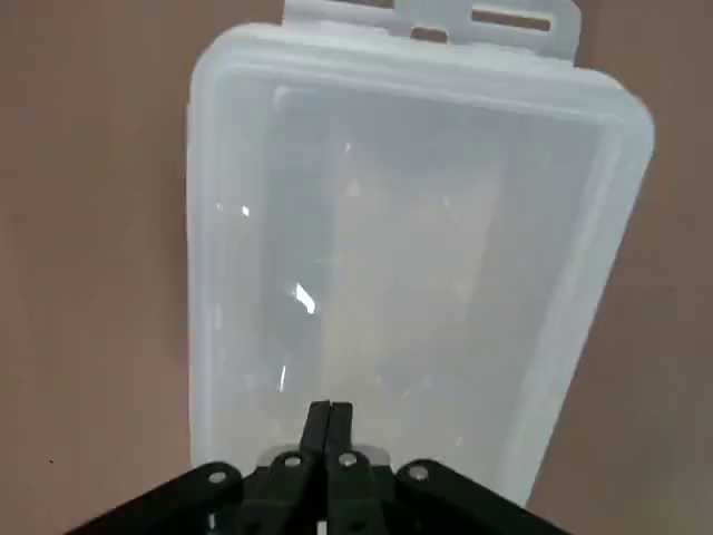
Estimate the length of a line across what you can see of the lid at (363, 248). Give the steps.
Real size ≈ 19.7 cm
Opposite edges: (189, 246), (615, 252)
Apparent size = √((615 - 189)² + (252 - 246)²) = 426 px
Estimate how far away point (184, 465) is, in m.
0.353
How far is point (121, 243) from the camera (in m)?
0.290
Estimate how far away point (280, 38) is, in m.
0.128
